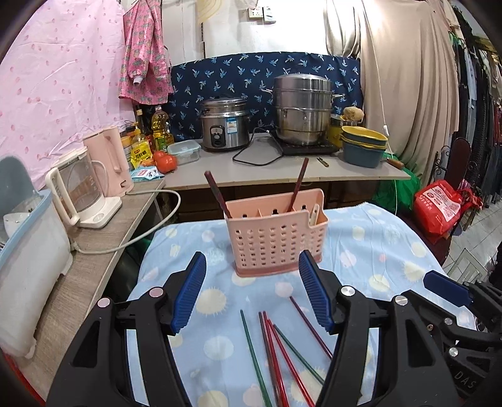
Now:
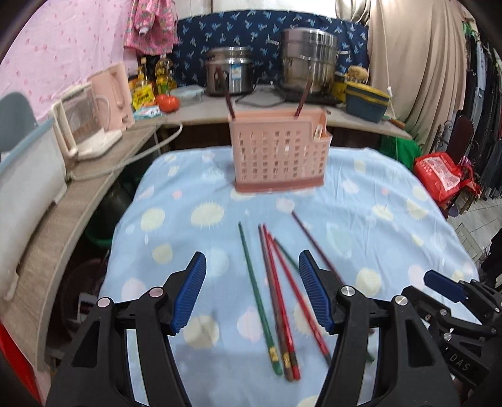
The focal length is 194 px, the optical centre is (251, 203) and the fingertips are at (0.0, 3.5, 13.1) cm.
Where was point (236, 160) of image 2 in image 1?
[235, 251]
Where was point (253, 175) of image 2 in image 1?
[252, 262]
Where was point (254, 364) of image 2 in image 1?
out of view
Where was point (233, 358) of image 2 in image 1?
out of view
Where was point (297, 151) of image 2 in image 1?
[294, 239]
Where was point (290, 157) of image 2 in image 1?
[287, 246]
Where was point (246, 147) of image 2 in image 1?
[244, 242]
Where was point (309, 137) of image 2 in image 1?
[305, 226]
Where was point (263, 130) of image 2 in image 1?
[260, 225]
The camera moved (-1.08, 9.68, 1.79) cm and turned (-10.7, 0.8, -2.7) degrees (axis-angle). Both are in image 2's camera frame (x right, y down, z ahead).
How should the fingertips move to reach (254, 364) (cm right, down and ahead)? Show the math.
Same point in image 1: out of view, so can't triangulate
Depth ≈ 16.3 cm
Right of the camera ≈ 0.4 cm
Down from the camera ≈ 18.5 cm
Offset = (right, down, depth) − fingertips = (0.4, 18.5, 16.3) − (0.0, 3.5, 13.1) = (0.4, 15.0, 3.2) cm
If I closed now, would that point be between the fingertips? no
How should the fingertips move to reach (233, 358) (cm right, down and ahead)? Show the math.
Same point in image 1: out of view, so can't triangulate
Depth ≈ 16.9 cm
Right of the camera ≈ -2.1 cm
Down from the camera ≈ 18.0 cm
Offset = (right, down, depth) − fingertips = (-2.1, 18.0, 16.9) − (0.0, 3.5, 13.1) = (-2.1, 14.5, 3.8) cm
If I closed now, would that point be between the fingertips? no
